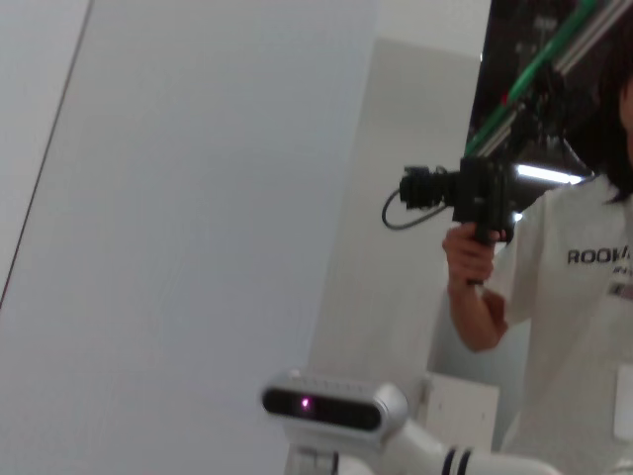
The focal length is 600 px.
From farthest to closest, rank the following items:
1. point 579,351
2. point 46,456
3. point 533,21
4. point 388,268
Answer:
point 533,21 → point 388,268 → point 579,351 → point 46,456

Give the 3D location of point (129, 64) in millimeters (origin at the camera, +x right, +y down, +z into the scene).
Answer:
(-241, -234, 809)

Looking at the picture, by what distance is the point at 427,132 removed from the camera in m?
1.852

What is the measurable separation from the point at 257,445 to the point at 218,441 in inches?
1.87

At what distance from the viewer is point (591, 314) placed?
104.0cm

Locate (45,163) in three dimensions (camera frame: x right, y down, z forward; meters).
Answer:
(-0.335, -0.097, 0.769)

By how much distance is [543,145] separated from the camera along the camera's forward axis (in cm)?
120.6

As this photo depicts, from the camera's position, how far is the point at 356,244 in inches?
68.85

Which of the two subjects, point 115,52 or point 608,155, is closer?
point 115,52

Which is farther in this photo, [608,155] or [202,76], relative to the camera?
[608,155]

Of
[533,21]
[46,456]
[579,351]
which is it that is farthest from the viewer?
[533,21]

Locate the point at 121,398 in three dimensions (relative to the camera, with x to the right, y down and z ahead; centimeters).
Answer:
(-22.7, 19.0, 72.9)

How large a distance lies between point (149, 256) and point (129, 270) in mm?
30

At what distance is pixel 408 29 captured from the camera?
191.9 centimetres

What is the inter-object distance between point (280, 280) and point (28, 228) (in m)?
0.319

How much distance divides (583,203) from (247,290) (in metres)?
0.664

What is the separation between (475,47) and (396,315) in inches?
35.33

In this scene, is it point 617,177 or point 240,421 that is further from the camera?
point 617,177

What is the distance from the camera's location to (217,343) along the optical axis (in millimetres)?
754

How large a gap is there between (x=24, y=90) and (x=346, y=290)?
1143 millimetres

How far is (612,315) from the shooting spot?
1.014 m

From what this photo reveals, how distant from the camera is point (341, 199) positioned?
2.671 ft

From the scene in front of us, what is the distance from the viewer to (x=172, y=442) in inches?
28.43
